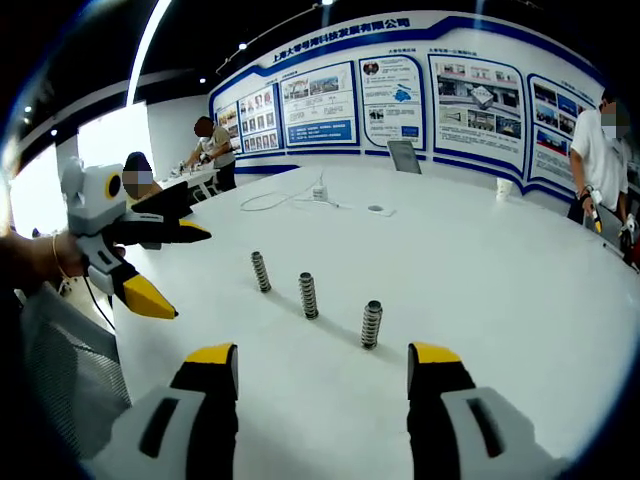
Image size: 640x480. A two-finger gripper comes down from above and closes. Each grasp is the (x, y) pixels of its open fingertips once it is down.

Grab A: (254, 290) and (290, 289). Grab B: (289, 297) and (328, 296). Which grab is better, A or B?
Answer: B

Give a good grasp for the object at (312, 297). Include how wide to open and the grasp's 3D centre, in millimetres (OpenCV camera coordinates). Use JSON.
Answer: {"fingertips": [[292, 293], [326, 302]], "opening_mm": 41, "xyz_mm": [-16, 55, 220]}

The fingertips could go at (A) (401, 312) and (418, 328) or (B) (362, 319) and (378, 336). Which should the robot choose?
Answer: B

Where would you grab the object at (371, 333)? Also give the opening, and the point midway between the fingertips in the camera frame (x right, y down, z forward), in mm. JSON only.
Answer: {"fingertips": [[336, 328], [404, 326]], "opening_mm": 63, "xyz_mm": [44, 74, 179]}

